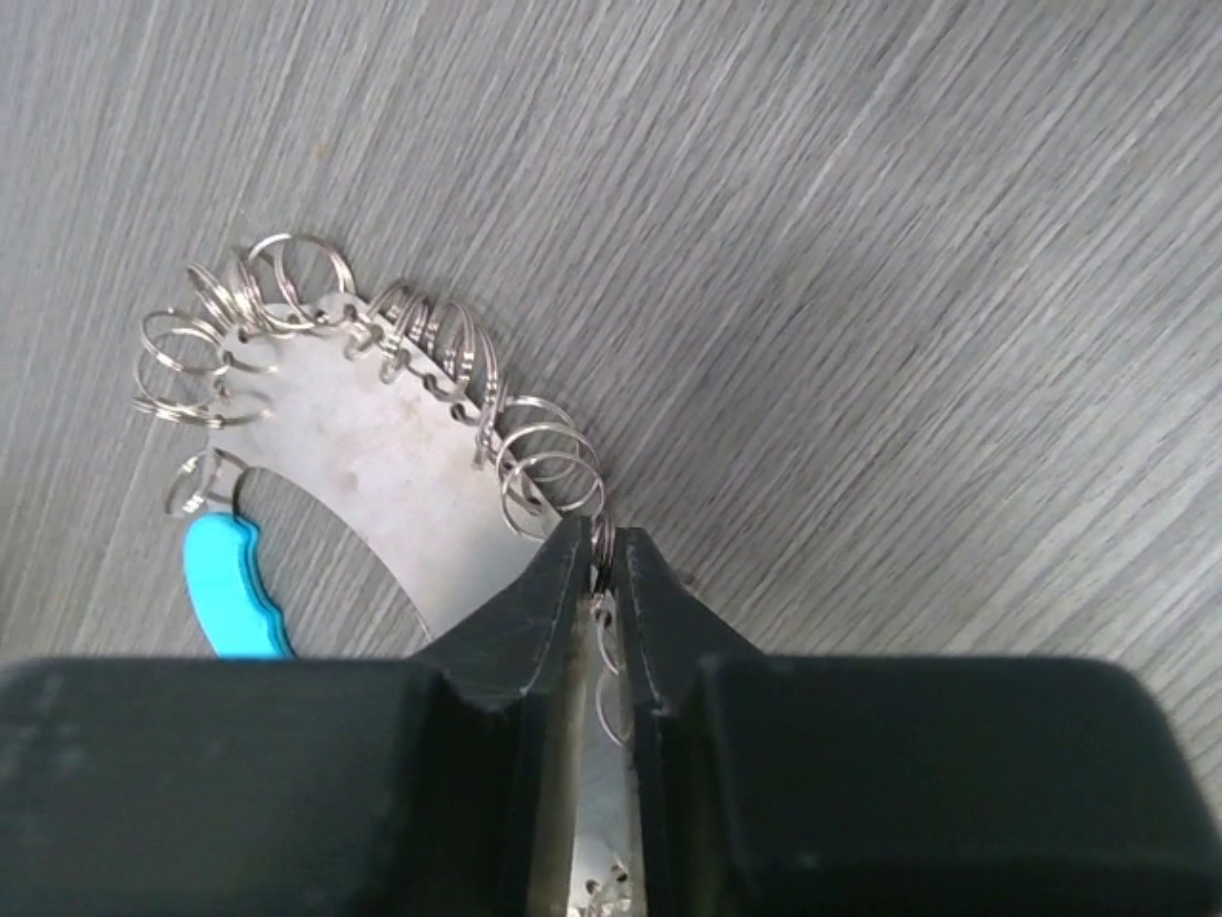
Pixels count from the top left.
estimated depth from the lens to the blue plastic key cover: 0.21m.
